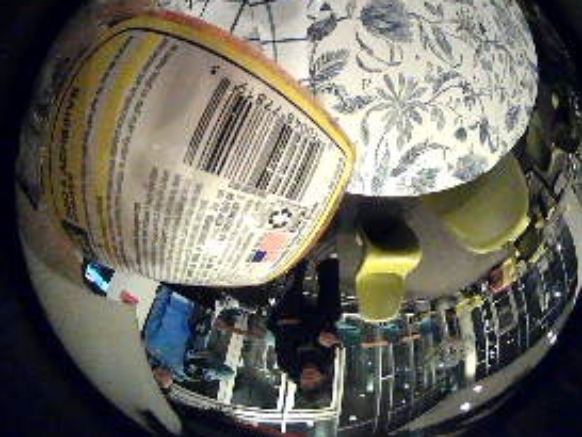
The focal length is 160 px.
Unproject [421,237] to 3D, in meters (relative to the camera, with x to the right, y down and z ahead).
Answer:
(1.437, 0.283, 1.473)

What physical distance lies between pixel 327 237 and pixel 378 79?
161.3cm

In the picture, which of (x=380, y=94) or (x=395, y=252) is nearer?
(x=380, y=94)

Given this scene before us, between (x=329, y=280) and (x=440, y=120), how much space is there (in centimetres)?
142.2

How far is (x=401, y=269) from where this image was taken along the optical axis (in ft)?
3.93

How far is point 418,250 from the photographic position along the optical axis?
105.0 cm

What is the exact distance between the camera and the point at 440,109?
15.8 cm

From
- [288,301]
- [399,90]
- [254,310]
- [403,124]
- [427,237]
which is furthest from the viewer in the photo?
[427,237]

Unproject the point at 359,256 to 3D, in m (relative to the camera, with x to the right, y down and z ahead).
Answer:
(0.825, 0.497, 1.881)

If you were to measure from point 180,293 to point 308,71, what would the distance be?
936 mm

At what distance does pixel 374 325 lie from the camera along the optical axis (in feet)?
8.03

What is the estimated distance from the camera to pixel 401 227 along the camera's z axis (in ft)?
4.34

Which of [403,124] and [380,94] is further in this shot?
[403,124]

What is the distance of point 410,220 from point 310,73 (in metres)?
1.64

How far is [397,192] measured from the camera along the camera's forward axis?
30.1 centimetres

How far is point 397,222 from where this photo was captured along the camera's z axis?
138.1cm

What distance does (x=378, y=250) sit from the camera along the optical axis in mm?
1125

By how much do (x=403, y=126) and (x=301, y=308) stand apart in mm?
1301

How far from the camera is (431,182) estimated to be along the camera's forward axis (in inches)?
10.38

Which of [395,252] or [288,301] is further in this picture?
[288,301]

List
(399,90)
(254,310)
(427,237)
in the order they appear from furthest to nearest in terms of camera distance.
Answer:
(427,237) > (254,310) > (399,90)

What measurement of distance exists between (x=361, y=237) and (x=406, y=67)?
139.9 centimetres

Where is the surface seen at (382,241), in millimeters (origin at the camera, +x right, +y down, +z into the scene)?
(745, 219, 1208)
